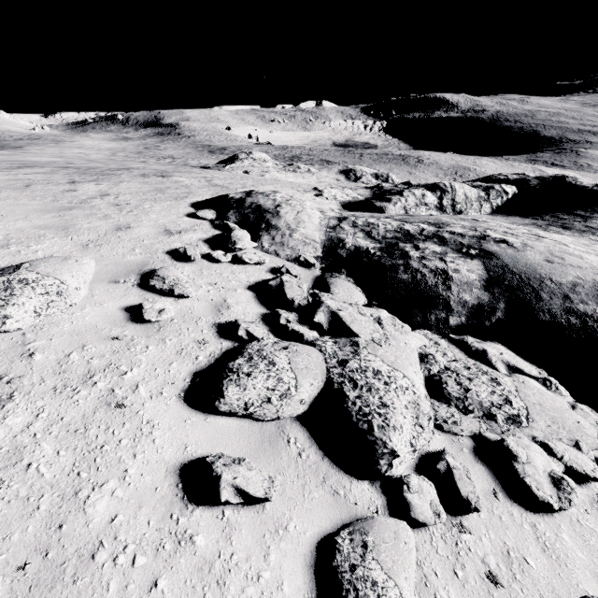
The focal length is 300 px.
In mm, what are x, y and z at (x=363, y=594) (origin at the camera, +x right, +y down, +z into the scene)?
(514, 2341, 2367)

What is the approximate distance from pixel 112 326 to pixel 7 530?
2.60 m

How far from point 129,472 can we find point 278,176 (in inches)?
1112

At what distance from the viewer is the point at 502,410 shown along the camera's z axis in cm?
470

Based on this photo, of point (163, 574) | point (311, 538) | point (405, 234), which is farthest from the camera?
point (405, 234)

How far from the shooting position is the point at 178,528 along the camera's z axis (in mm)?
2557

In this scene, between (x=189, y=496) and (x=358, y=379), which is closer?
(x=189, y=496)

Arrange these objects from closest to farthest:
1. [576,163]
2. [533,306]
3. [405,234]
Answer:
[533,306], [405,234], [576,163]

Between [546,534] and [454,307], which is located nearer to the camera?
[546,534]

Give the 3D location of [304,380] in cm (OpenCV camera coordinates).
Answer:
(7, 113, 412)

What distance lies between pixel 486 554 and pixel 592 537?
1.68 m

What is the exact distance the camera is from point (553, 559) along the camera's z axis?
320 cm

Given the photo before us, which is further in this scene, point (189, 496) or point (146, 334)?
point (146, 334)

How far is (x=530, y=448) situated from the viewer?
13.9 ft

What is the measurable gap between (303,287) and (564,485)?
4893 millimetres

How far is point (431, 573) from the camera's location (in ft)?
9.08

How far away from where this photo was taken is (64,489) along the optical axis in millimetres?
2594

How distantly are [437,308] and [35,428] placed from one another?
7.06m

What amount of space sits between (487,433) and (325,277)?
4.71 meters

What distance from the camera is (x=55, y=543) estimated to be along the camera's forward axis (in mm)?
2287

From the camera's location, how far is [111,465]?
9.32 ft

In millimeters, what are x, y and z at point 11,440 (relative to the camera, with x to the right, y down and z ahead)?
(-2703, 1332, 2812)

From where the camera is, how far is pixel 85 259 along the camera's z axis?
5.37 m
